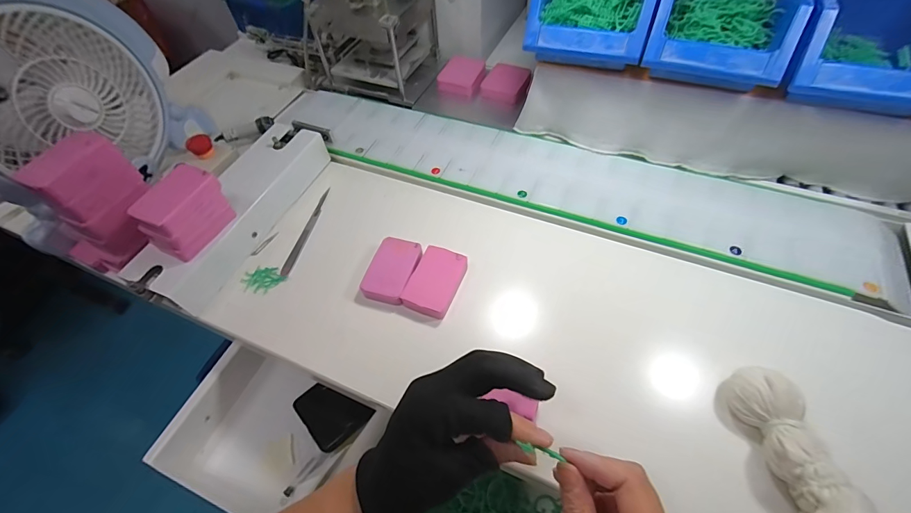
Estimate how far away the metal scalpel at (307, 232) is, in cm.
46.4
